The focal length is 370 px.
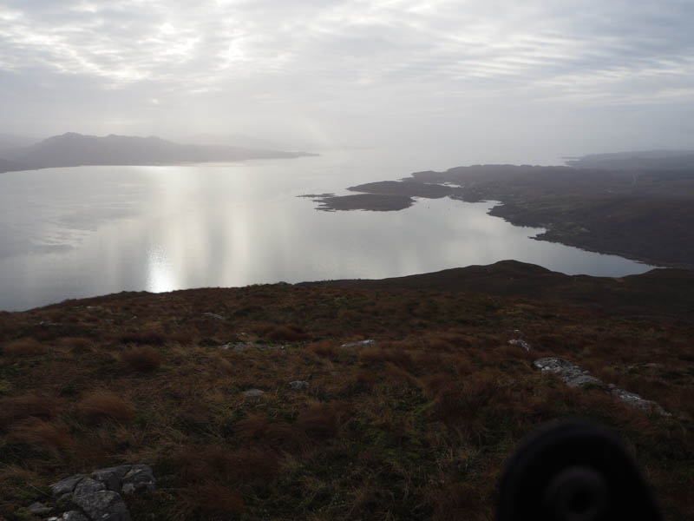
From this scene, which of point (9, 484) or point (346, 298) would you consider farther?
point (346, 298)

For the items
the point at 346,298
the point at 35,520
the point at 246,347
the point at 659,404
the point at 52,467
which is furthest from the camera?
the point at 346,298

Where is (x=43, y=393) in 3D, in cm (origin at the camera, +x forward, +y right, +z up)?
(722, -587, -258)

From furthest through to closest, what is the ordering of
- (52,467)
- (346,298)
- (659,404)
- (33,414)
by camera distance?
(346,298) → (659,404) → (33,414) → (52,467)

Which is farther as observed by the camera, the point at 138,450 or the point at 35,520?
the point at 138,450

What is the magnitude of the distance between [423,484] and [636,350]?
13.8m

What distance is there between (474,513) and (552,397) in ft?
13.3

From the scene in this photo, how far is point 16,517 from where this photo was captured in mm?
3980

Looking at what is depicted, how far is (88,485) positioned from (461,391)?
19.6 feet

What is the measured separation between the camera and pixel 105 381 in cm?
820

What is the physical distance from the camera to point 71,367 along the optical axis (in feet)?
29.4

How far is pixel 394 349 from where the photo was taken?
10.9 metres

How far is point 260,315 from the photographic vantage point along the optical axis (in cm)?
2162

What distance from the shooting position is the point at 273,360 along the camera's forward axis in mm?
10250

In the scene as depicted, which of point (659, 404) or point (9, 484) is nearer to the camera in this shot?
point (9, 484)

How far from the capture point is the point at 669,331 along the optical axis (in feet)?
70.2

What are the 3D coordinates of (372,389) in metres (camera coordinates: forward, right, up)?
(7.83, 0.54, -2.70)

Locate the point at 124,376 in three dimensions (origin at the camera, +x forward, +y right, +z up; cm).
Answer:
(859, -512, -267)

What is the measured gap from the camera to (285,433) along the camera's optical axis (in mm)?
5875

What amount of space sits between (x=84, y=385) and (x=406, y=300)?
20656 mm

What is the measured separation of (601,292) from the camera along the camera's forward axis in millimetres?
50562

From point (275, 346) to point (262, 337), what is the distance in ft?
4.98

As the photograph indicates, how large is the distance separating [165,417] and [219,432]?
3.50ft
